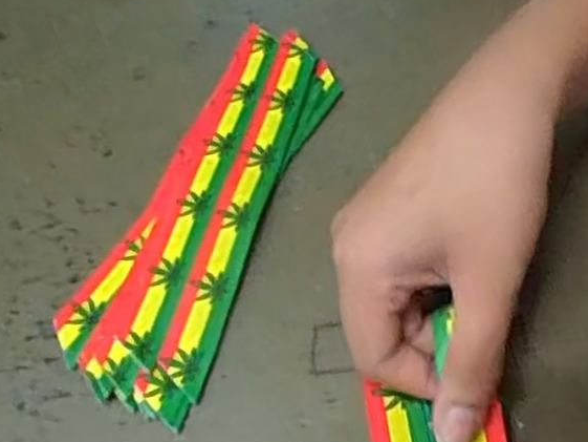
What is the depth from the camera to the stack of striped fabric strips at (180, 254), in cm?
34.6
